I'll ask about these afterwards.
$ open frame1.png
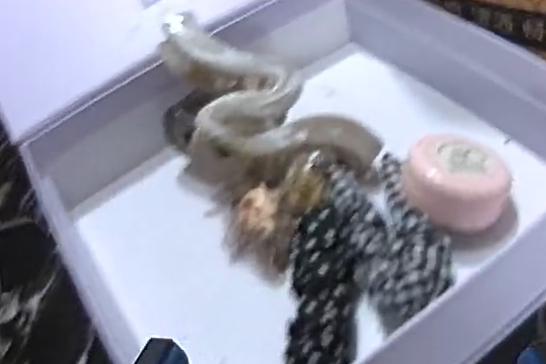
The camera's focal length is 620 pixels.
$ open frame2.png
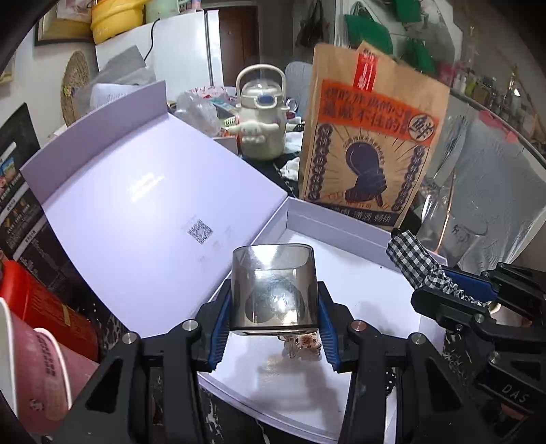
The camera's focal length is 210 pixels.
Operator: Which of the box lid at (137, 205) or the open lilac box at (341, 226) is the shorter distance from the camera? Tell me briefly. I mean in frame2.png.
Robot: Looks like the box lid.
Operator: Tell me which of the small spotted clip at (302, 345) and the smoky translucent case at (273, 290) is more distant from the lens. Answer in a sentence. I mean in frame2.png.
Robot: The small spotted clip is further.
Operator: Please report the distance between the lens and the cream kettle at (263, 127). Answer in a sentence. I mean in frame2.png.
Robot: I'd estimate 340 mm.
